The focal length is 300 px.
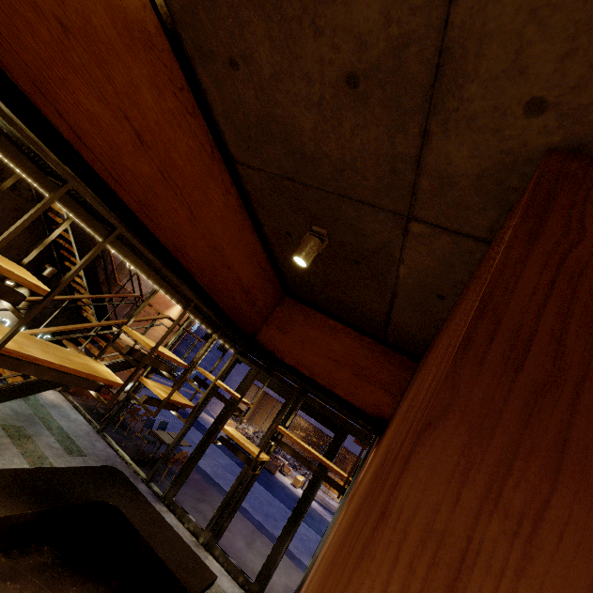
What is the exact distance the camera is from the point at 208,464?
12.5 m

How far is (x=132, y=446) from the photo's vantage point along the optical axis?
8.43 metres

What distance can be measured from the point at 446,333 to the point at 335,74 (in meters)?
1.40

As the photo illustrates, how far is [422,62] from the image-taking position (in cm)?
119

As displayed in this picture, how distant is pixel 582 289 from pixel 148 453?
1044cm

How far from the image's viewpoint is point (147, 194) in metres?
2.06

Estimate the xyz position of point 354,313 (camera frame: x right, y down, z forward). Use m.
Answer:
(0.71, 0.21, 3.70)

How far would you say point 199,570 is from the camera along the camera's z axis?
3509mm

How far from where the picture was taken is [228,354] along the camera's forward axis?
2685 centimetres

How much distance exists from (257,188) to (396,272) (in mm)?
1393

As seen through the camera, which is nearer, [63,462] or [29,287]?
[29,287]

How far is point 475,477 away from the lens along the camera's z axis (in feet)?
2.45

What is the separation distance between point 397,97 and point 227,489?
1332 centimetres

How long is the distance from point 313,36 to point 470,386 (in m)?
1.55

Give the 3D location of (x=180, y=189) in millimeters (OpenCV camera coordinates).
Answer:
(-877, -811, 2269)

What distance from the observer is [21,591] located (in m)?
2.54

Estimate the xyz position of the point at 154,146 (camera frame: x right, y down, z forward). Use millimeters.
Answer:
(-933, -987, 1967)

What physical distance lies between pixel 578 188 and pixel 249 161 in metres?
2.01

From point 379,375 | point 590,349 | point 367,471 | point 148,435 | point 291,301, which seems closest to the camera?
point 590,349

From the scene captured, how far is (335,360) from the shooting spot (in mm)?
3928

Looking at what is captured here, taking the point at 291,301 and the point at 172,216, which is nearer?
the point at 172,216

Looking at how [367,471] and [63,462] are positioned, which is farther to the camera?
[63,462]

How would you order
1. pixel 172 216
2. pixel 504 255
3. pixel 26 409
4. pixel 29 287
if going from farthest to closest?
pixel 26 409, pixel 172 216, pixel 29 287, pixel 504 255
